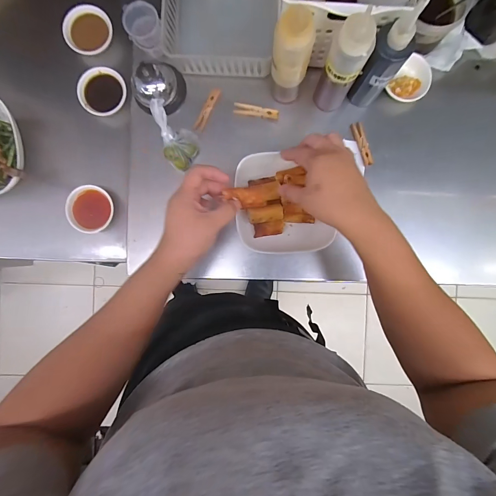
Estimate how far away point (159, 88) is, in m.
0.43
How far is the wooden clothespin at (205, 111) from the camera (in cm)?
47.4
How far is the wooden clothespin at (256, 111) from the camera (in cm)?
46.8
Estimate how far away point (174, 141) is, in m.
0.43
